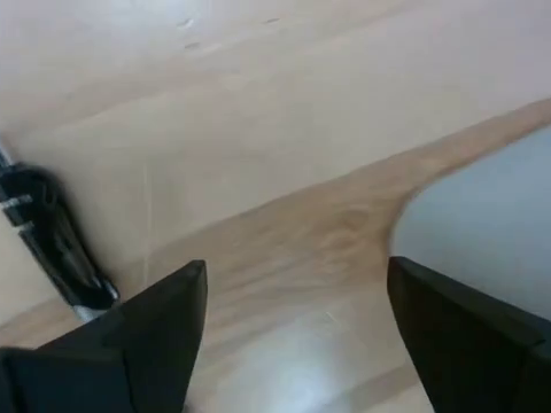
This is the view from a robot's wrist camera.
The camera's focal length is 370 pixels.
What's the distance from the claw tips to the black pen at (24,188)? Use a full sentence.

The black pen at (24,188) sits 8.0 cm from the gripper's fingertips.

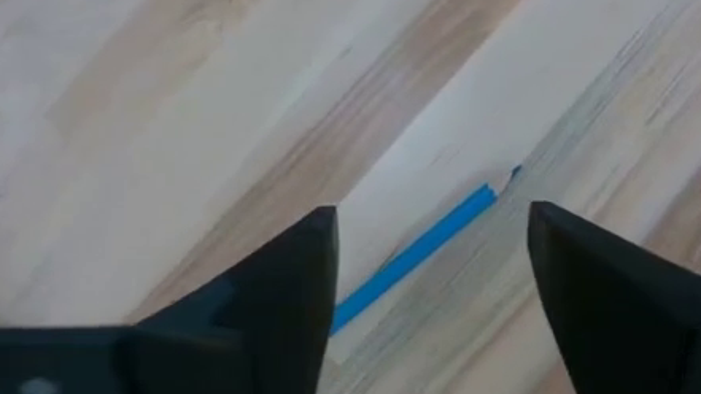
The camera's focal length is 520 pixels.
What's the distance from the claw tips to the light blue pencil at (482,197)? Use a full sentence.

The light blue pencil at (482,197) sits 9.8 cm from the gripper's fingertips.

